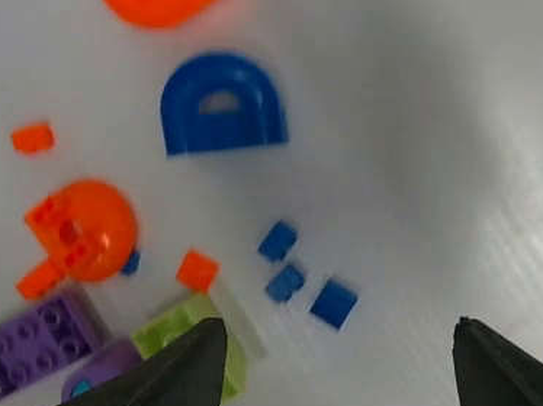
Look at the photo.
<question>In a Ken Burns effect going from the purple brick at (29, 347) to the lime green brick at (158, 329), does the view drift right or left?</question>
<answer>right</answer>
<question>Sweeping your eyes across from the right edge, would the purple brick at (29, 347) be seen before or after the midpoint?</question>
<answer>after</answer>
